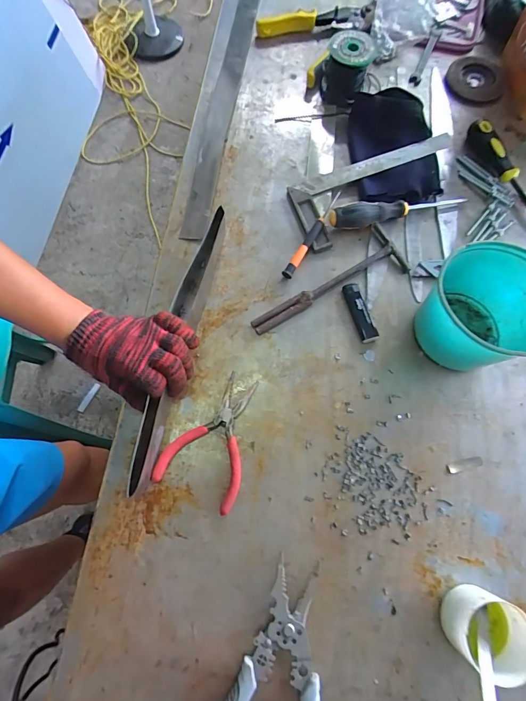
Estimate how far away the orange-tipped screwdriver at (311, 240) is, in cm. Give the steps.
Opposite edges: (340, 191), (284, 278)
True span across the view ≈ 14.2 cm
Span in the image = √((340 − 284)² + (278 − 191)²) = 103 px
Focal length ≈ 370 px
Distance from the camera = focal length × true span ÷ span in the image = 370 × 14.2 ÷ 103 = 51.0 cm
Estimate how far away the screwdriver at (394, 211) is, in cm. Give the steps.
Opposite edges: (337, 228), (460, 198)
True span across the view ≈ 17.5 cm
Span in the image = √((460 − 337)² + (228 − 198)²) = 127 px
Distance from the camera = focal length × true span ÷ span in the image = 370 × 17.5 ÷ 127 = 51.0 cm
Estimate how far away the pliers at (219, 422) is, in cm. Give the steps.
Opposite edges: (152, 481), (257, 382)
True span across the view ≈ 16.9 cm
Span in the image = √((257 − 152)² + (481 − 382)²) = 144 px
Distance from the camera = focal length × true span ÷ span in the image = 370 × 16.9 ÷ 144 = 43.4 cm
